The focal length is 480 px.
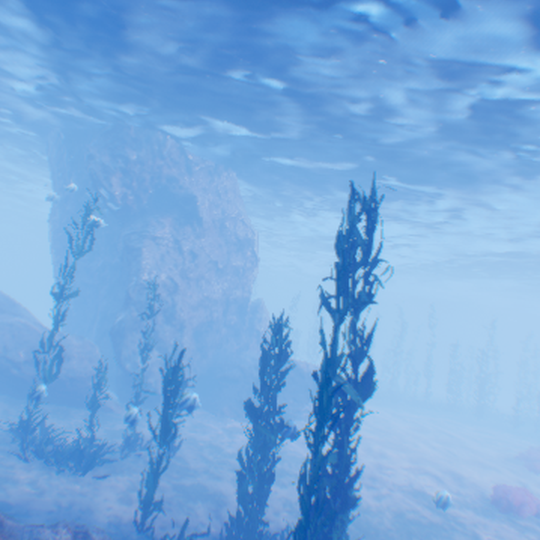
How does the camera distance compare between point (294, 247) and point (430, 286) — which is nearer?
point (294, 247)

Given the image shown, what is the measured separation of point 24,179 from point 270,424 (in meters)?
38.9

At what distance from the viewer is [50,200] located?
68.6ft

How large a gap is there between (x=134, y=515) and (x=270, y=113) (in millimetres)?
14090

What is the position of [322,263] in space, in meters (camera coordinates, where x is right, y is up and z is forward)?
(6.65, 1.05, 61.92)

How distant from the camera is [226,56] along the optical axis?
14.7 meters

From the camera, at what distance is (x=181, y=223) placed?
77.7ft

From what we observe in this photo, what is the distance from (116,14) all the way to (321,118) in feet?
26.8

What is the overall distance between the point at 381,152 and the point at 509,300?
2028 inches

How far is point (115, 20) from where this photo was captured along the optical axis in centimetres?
1371

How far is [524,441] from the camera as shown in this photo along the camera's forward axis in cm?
3347

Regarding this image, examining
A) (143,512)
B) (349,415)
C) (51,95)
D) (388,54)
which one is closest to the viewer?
(349,415)

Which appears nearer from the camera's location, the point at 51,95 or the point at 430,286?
the point at 51,95

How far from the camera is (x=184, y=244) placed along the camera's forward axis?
23.2 meters

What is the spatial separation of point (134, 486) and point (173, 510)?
1.44 metres

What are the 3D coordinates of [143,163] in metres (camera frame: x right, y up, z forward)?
(-6.04, 5.17, 22.42)

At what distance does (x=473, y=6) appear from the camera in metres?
10.8

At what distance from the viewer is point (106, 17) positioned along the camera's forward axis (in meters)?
13.6

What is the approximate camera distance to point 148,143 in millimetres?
22303

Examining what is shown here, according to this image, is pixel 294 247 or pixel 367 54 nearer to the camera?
pixel 367 54

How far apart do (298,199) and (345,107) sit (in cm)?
1433

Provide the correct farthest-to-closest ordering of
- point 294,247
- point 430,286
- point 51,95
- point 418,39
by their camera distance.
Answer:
point 430,286
point 294,247
point 51,95
point 418,39

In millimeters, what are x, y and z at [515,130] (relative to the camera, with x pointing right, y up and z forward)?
(8416, 4883, 16490)
